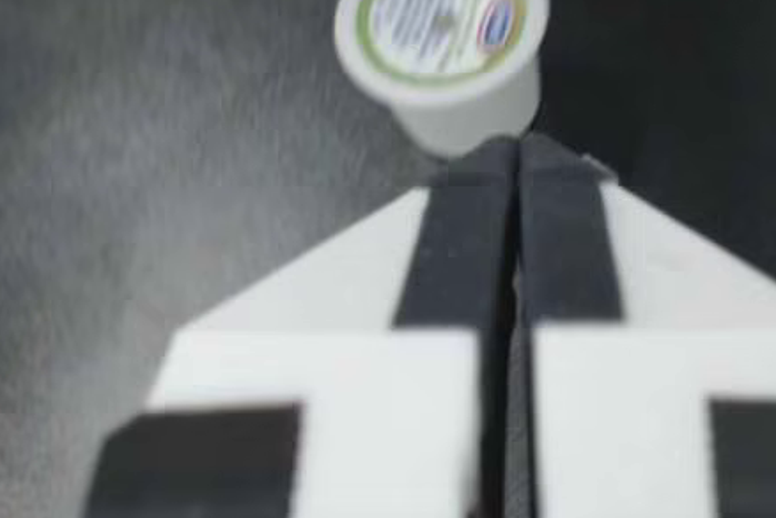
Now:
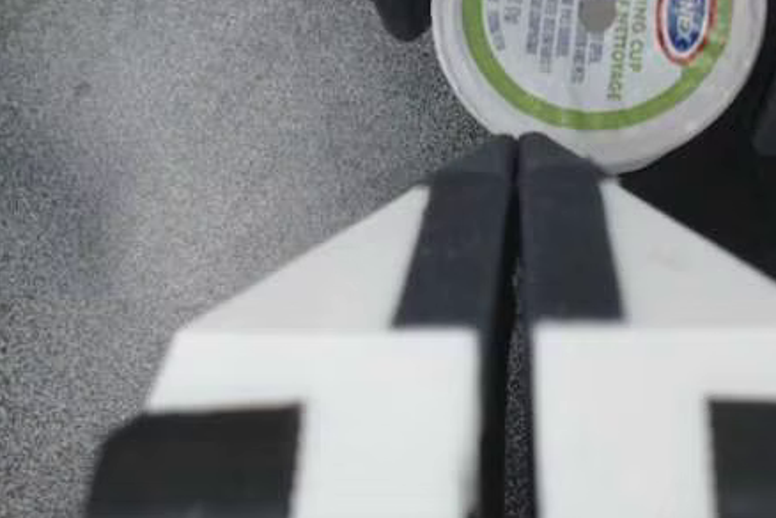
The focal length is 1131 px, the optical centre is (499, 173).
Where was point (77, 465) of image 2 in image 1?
[90, 420]
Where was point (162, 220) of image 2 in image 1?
[158, 238]
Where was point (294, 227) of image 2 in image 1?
[257, 233]
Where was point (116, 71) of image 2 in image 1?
[125, 138]
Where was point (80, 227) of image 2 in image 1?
[97, 248]
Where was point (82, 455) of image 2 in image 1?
[94, 411]
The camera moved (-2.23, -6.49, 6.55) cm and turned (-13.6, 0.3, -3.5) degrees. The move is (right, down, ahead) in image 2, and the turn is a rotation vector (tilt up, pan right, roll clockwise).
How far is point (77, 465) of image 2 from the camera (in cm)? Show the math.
Match in image 1: (90, 420)
Lens distortion: small
Without the rotation = (90, 420) rotated by (13.6, -0.3, 3.5) degrees = (86, 123)
Parallax in y = 123 - 465 = -342 px
Pixels from centre = 123 - 173 = -50 px
Depth = (focal length · move down - pixels from centre · move ahead) / parallax = (1131 · (-6.49) - (-50) · 6.55) / (-342) = (-7340.19 - (-327.5)) / (-342) = -7012.69 / (-342) = 20.5 cm
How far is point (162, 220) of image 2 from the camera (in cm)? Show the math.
Match in image 1: (158, 238)
Lens distortion: small
Without the rotation = (158, 238) rotated by (13.6, -0.3, 3.5) degrees = (151, -54)
Parallax in y = -54 - 220 = -274 px
Pixels from centre = -54 - 173 = -227 px
Depth = (focal length · move down - pixels from centre · move ahead) / parallax = (1131 · (-6.49) - (-227) · 6.55) / (-274) = (-7340.19 - (-1486.85)) / (-274) = -5853.34 / (-274) = 21.4 cm
